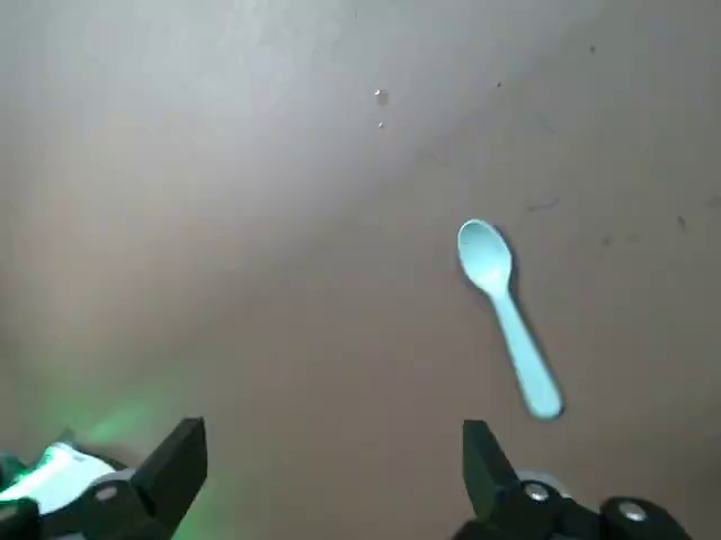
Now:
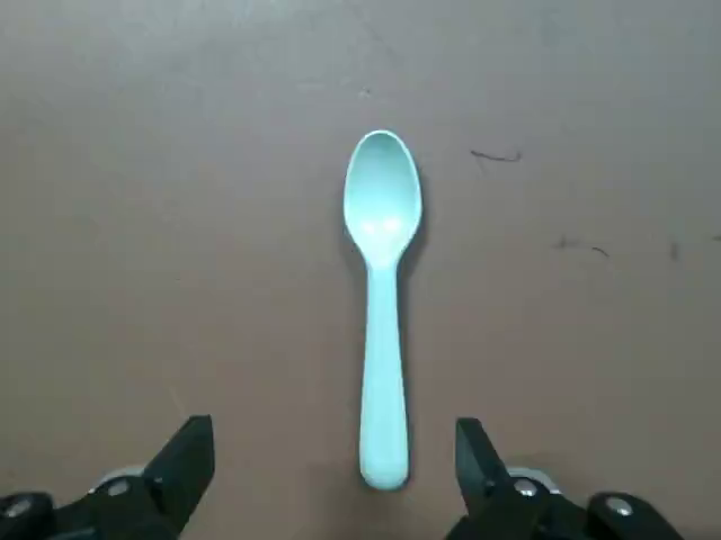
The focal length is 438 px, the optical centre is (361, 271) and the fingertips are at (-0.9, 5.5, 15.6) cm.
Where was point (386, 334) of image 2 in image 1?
[517, 331]
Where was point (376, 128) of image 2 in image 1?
[466, 219]
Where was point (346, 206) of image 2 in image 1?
[466, 268]
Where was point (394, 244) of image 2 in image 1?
[502, 280]
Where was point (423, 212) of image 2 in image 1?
[511, 252]
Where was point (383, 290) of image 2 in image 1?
[506, 308]
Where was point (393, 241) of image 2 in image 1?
[501, 278]
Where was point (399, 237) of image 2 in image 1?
[503, 275]
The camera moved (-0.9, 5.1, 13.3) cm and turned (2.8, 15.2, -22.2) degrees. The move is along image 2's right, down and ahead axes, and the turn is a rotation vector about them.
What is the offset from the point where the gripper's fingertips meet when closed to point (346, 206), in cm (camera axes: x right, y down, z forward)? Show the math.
Same point in image 1: (466, 268)
Lens distortion: small
Corrected for the turn = (466, 268) rotated by (-2.8, -15.2, 22.2) degrees = (340, 306)
Shift in y = 306 - 206 = 100 px
Pixels from centre = 306 - 271 = 35 px
Depth = (focal length * move down - pixels from centre * move ahead) / shift = (438 * 5.1 - 35 * 13.3) / 100 = (2233.8 - 465.5) / 100 = 1768.3 / 100 = 17.7 cm
Right of the camera = (x - centre x) * depth / focal length = (346 - 361) * 17.7 / 438 = -0.6 cm
Down from the camera = (y - centre y) * depth / focal length = (206 - 271) * 17.7 / 438 = -2.6 cm
Offset = (right, down, depth) - fingertips = (-0.6, -2.6, 17.7) - (-0.9, 5.5, 15.6) = (0.3, -8.1, 2.1) cm
Is that point where the fingertips would close? no
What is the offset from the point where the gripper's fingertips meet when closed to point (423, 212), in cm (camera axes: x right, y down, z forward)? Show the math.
Same point in image 1: (511, 252)
Lens distortion: small
Corrected for the turn = (511, 252) rotated by (-2.8, -15.2, 22.2) degrees = (384, 307)
Shift in y = 307 - 212 = 95 px
Pixels from centre = 307 - 271 = 36 px
Depth = (focal length * move down - pixels from centre * move ahead) / shift = (438 * 5.1 - 36 * 13.3) / 95 = (2233.8 - 478.8) / 95 = 1755 / 95 = 18.5 cm
Right of the camera = (x - centre x) * depth / focal length = (423 - 361) * 18.5 / 438 = 2.6 cm
Down from the camera = (y - centre y) * depth / focal length = (212 - 271) * 18.5 / 438 = -2.5 cm
Offset = (right, down, depth) - fingertips = (2.6, -2.5, 18.5) - (-0.9, 5.5, 15.6) = (3.5, -8.0, 2.9) cm
Is that point where the fingertips would close? no
